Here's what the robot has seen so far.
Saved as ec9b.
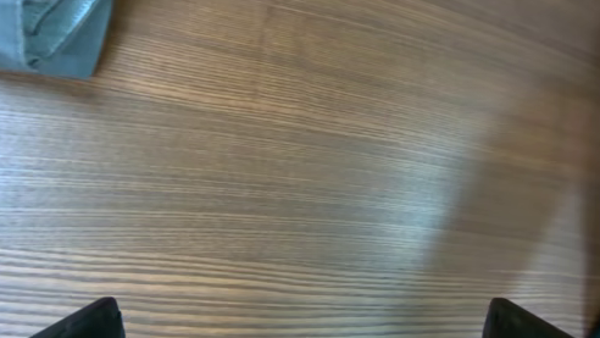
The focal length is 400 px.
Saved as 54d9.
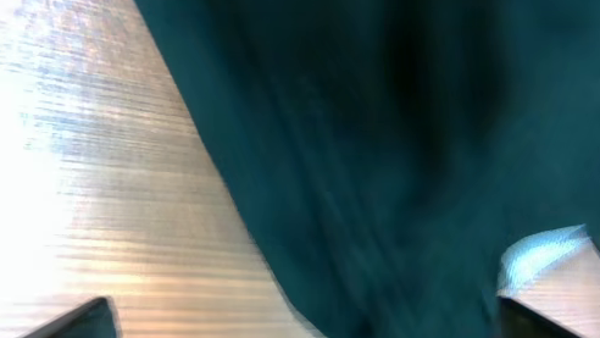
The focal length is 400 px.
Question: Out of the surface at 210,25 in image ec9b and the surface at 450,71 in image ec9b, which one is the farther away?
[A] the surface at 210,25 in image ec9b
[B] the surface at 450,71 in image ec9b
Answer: B

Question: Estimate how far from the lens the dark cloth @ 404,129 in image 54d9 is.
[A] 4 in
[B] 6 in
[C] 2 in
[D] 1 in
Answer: B

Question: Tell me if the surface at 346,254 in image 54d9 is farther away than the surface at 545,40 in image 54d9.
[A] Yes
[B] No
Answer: A

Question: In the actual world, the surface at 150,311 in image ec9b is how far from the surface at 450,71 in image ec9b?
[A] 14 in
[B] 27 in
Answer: A

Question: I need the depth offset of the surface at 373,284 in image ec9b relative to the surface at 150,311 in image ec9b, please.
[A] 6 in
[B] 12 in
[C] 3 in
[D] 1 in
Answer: C

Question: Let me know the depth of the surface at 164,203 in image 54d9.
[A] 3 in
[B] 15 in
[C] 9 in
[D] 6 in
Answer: D

